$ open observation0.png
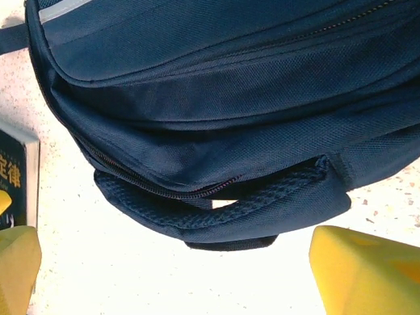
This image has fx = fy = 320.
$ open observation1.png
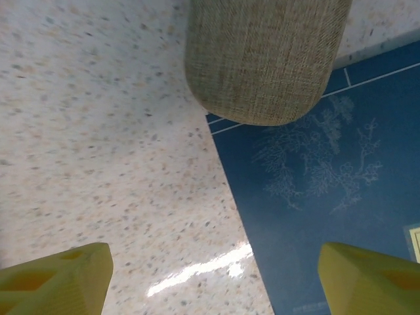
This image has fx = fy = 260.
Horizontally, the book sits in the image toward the right.
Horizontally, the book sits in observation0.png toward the left.
